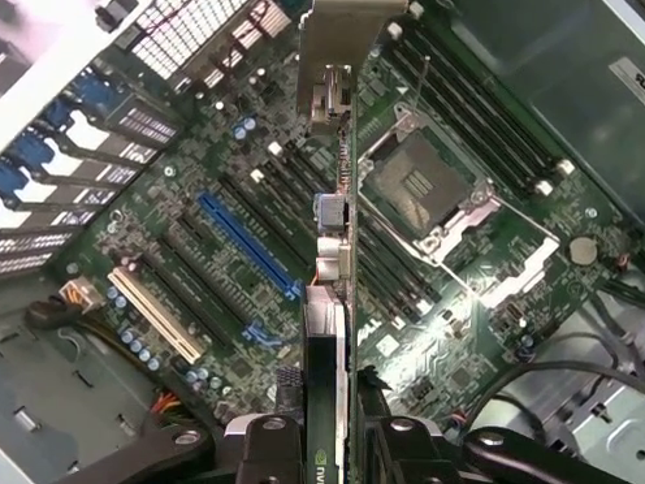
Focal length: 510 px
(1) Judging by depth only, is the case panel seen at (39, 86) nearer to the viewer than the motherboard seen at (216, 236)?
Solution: Yes
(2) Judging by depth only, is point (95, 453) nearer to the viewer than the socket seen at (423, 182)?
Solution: Yes
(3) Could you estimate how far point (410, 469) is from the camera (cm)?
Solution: 9 cm
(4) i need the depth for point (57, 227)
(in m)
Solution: 0.32 m
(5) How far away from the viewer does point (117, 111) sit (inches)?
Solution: 10 in
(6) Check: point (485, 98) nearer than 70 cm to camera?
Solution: Yes
